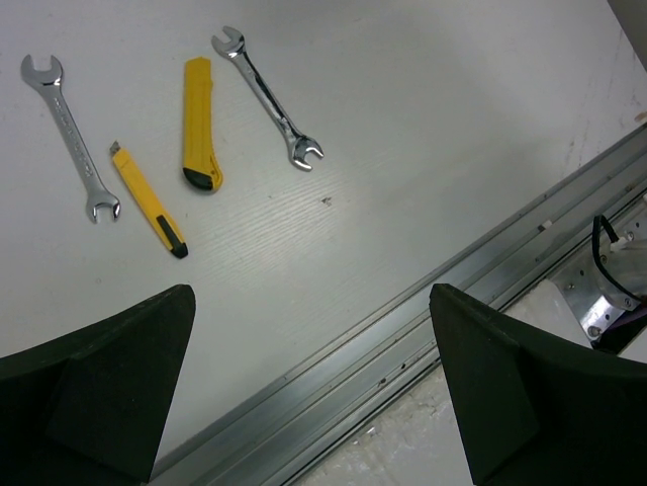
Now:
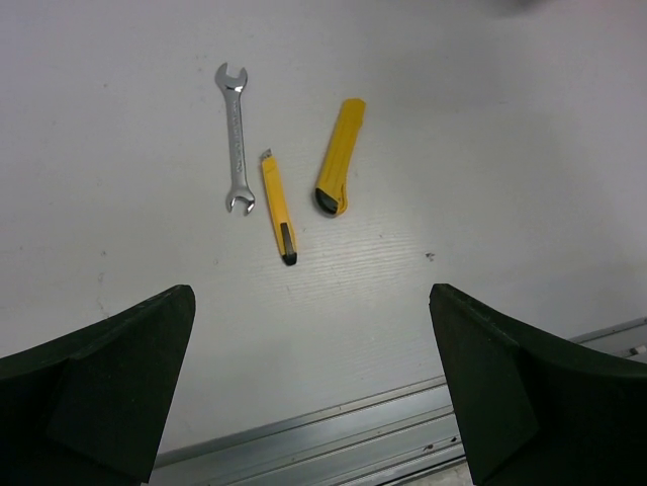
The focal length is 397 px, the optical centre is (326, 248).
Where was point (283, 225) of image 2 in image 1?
[160, 218]
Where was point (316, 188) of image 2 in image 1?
[184, 168]
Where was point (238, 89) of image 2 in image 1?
[56, 83]
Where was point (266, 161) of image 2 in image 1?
[117, 156]
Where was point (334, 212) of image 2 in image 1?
[210, 187]
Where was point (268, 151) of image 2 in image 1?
[115, 144]
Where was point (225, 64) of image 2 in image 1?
[29, 57]
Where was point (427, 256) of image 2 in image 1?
[324, 202]
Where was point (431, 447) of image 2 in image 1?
[384, 380]
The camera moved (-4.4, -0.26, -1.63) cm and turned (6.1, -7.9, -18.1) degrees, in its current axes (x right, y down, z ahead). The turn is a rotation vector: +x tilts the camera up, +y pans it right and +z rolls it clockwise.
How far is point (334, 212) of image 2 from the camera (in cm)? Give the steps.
In image 1: (210, 187)
Lens distortion: small
Without the rotation = (210, 187) rotated by (-6.1, 7.9, 18.1) degrees = (285, 207)
Disparity in x = 285 − 334 = -49 px
Pixels from centre = 285 − 326 = -41 px
Depth = (focal length × move right − pixels from centre × move ahead) ÷ disparity = (397 × (-4.4) − (-41) × (-1.63)) ÷ (-49) = (-1746.8 − 66.83) ÷ (-49) = -1813.63 ÷ (-49) = 37.0 cm
